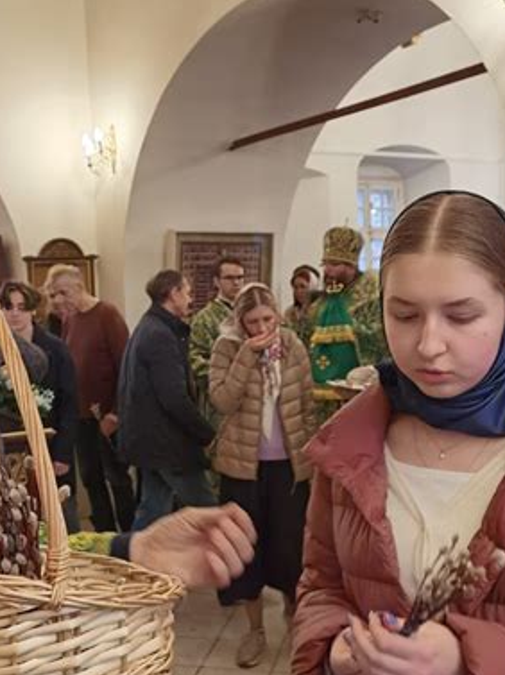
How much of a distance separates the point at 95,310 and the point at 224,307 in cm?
101

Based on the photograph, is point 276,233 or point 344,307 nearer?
point 344,307

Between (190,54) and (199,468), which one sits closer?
(199,468)

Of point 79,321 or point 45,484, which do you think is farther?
point 79,321

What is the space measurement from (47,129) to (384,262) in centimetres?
695

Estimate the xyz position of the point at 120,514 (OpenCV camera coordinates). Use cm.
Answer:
(-85, 114, 569)

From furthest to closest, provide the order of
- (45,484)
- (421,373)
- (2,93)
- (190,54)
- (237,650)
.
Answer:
(2,93) > (190,54) > (237,650) > (421,373) > (45,484)

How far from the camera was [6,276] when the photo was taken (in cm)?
792

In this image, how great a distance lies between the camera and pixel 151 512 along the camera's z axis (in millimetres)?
4505

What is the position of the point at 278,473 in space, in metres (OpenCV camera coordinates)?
(0.11, 0.61, 4.00)

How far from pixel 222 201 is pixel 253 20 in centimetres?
178

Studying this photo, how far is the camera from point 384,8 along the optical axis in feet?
18.3

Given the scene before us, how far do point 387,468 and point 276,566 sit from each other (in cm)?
282

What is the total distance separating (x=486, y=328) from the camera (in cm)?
124

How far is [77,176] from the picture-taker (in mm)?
7934

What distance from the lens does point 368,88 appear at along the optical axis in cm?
1189

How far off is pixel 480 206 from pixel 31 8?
7.24m

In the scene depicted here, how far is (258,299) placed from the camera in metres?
3.91

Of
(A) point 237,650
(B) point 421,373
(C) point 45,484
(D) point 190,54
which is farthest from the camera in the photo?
(D) point 190,54

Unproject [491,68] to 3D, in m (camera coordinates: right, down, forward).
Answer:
(1.04, -1.17, 3.93)

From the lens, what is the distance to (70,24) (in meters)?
7.82

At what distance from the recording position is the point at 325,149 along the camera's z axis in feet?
40.0

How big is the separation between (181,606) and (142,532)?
144 inches
